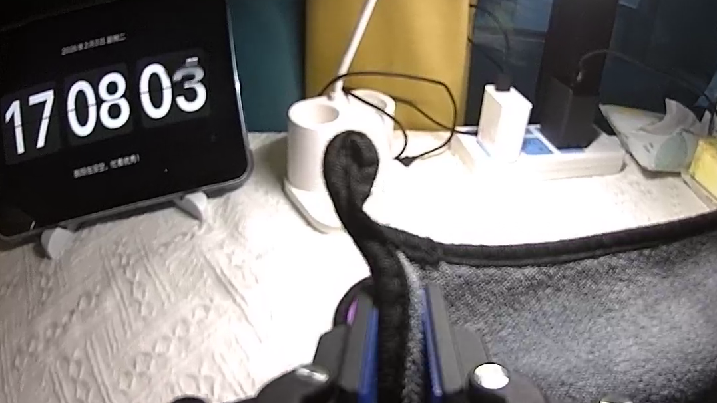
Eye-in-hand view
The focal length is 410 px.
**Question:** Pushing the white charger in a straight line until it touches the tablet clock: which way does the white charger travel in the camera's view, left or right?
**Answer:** left

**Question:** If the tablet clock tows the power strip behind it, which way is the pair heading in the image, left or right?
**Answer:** left

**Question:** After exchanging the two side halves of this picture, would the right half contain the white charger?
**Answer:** no

